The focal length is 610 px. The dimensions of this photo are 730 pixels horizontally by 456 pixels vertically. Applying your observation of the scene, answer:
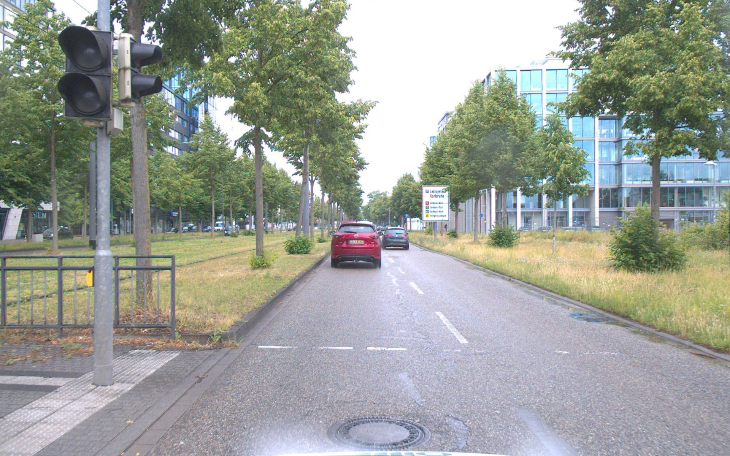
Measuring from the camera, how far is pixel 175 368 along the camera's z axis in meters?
6.37

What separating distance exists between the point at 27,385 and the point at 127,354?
4.93ft

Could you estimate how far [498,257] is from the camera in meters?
24.6

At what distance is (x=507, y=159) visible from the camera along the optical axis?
3612 cm

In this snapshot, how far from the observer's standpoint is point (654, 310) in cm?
1038

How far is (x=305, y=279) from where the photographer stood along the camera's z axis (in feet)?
55.4

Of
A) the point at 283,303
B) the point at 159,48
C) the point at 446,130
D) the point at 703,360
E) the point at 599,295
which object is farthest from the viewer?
the point at 446,130

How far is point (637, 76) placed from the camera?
16757 mm

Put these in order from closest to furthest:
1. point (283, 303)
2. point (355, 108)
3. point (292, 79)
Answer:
point (283, 303), point (292, 79), point (355, 108)

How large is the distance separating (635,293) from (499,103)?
27.4m

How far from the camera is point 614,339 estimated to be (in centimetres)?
864

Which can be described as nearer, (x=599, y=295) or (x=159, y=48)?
(x=159, y=48)

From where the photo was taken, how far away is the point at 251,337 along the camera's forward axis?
8181 millimetres

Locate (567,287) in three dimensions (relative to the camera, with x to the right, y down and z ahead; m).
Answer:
(4.56, 1.40, 14.24)

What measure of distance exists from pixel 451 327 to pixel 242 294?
3967mm

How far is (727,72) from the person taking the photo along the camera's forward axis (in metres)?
17.5

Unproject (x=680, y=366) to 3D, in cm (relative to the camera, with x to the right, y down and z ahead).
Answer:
(347, 153, 688)

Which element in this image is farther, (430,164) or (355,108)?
(430,164)

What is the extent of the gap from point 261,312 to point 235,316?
1.03 m

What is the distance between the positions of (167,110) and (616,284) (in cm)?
3121

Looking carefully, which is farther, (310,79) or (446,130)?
(446,130)

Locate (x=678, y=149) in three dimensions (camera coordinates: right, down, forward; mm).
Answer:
(7911, -1837, 15815)

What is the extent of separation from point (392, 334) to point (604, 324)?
377 cm
